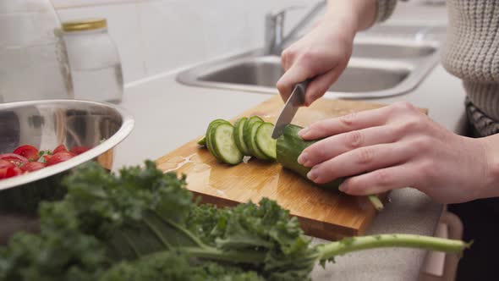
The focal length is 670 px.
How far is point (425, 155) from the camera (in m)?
0.657
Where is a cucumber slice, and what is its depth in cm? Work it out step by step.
Location: (225, 143)
Endpoints: (216, 123), (235, 164)
Span in the image = sqrt((235 - 216)^2 + (164 - 123)^2) = 45 px
Physical span: about 5.2 cm
Depth = focal length * physical span / span in the image = 670 * 5.2 / 45 = 77.4 cm
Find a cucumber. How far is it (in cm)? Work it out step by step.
Location: (295, 149)
Endpoints: (277, 139), (380, 210)
Span in the image = sqrt((380 - 277)^2 + (210 - 139)^2) = 125 px
Physical span: about 13.7 cm
Depth = focal length * physical span / span in the image = 670 * 13.7 / 125 = 73.4 cm
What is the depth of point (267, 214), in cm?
57.6
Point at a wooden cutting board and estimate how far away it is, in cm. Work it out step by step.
Location: (276, 179)
Endpoints: (160, 158), (373, 207)
Span in the image = sqrt((373 - 160)^2 + (207 - 158)^2) = 219 px
Physical span: about 23.8 cm
Depth = focal length * physical span / span in the image = 670 * 23.8 / 219 = 72.8 cm
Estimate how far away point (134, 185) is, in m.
0.537
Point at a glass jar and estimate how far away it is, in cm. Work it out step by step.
Location: (93, 61)
Endpoints: (80, 20), (106, 101)
Span in the image = sqrt((106 - 80)^2 + (101 - 20)^2) = 85 px
Physical span: about 12.1 cm
Depth = focal length * physical span / span in the image = 670 * 12.1 / 85 = 95.4 cm
